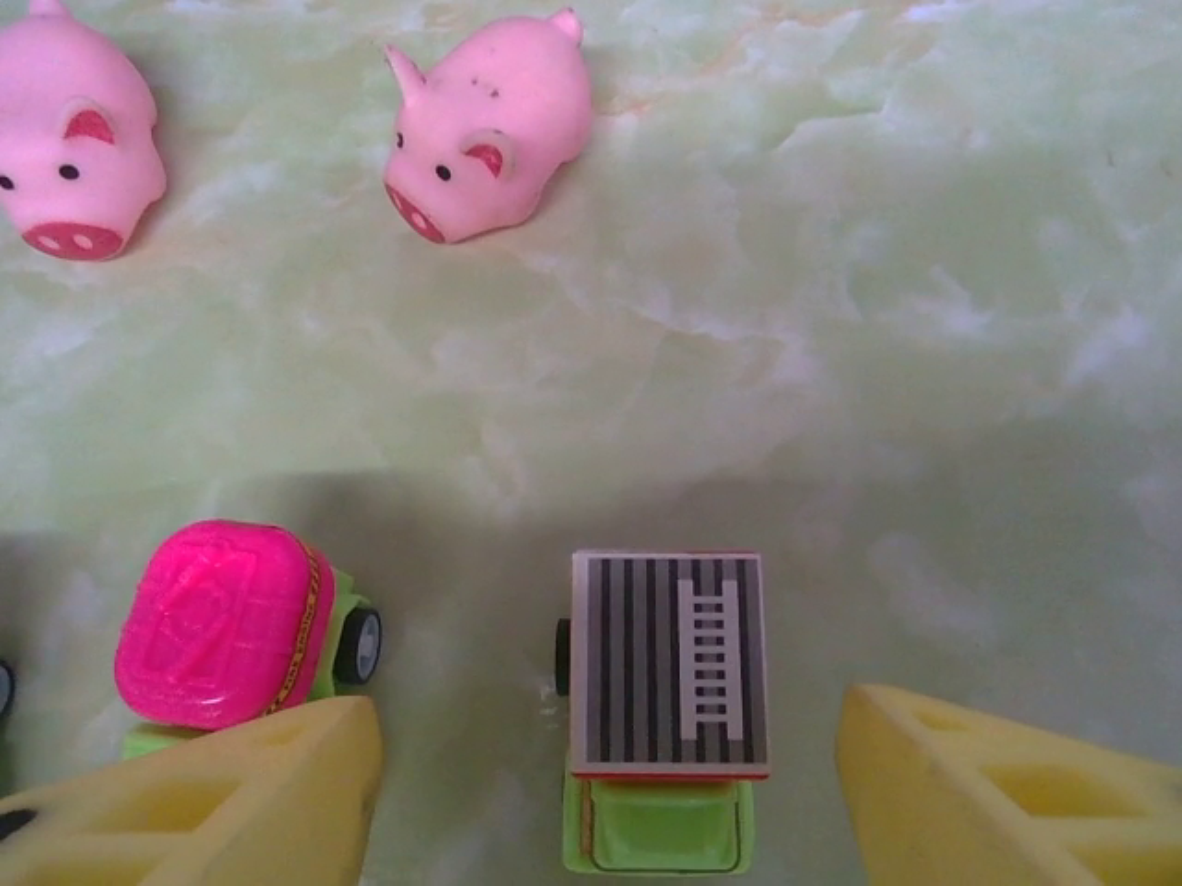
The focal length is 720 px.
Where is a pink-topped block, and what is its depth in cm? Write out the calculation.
Pixel: (228, 622)
Opposite edges: (134, 604), (320, 650)
Span in the image = √((320 − 134)² + (650 − 604)²) = 192 px
Physical span ≈ 2.6 cm
Distance from the camera = focal length × physical span ÷ span in the image = 720 × 2.6 ÷ 192 = 9.8 cm
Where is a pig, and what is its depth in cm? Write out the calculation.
Pixel: (499, 115)
Opposite edges: (393, 142), (591, 114)
Span in the image = √((591 − 393)² + (142 − 114)²) = 200 px
Physical span ≈ 3.9 cm
Distance from the camera = focal length × physical span ÷ span in the image = 720 × 3.9 ÷ 200 = 14.0 cm
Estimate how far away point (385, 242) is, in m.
0.15
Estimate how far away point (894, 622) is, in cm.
13.0
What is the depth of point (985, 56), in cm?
16.4
